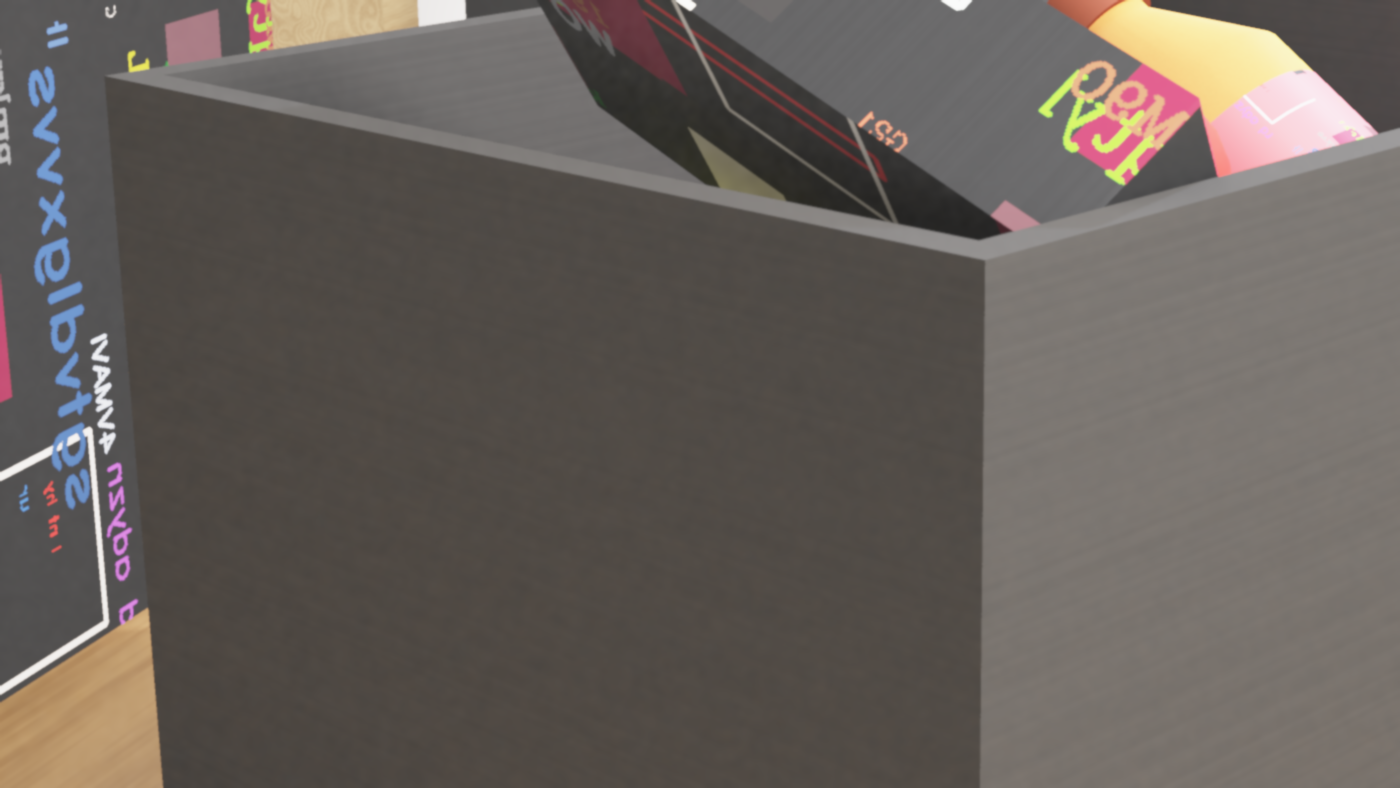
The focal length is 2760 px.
pixel (26, 402) vs pixel (759, 125) depth delta ... 79.5 cm
pixel (627, 481) camera depth ... 51.9 cm
sensor-to-pixel (1350, 309) distance ... 52.0 cm
farther target (pixel (203, 401), pixel (921, 691)) ... pixel (203, 401)
estimated 3D distance, pixel (555, 143) to pixel (921, 691) ... 27.2 cm
d(pixel (26, 402), pixel (759, 125)) ... 86.7 cm
Distance (pixel (203, 401), pixel (627, 481)) ... 14.3 cm
